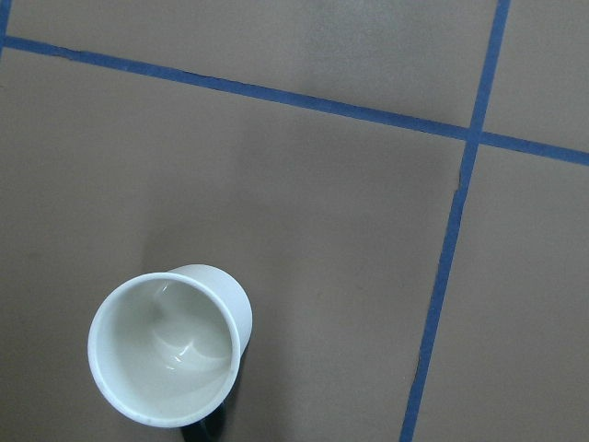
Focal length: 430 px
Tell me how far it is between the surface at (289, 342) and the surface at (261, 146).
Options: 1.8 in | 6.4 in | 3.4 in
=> 6.4 in
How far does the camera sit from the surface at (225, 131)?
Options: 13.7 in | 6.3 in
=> 13.7 in
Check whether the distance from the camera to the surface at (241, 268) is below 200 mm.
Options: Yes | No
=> No
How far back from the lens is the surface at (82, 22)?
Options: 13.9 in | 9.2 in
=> 13.9 in
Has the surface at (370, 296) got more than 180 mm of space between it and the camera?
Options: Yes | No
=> Yes
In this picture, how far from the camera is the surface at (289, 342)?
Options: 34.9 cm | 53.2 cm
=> 34.9 cm
